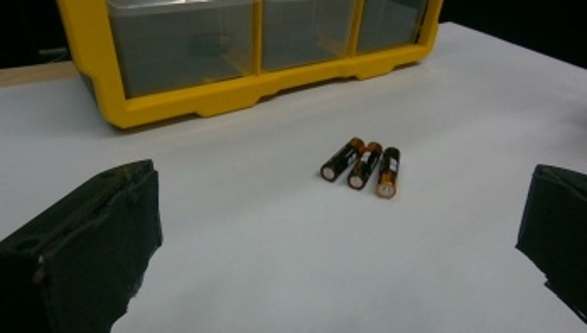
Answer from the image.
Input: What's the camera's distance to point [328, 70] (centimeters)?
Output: About 38.5 centimeters from the camera.
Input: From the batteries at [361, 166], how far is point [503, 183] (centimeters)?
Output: ~12.0 centimeters
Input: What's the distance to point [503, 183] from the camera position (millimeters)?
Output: Looks like 285 millimeters.
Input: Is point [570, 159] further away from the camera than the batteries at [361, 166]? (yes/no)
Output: yes
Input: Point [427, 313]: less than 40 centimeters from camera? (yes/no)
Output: yes
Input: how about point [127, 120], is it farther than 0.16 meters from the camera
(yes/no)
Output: yes
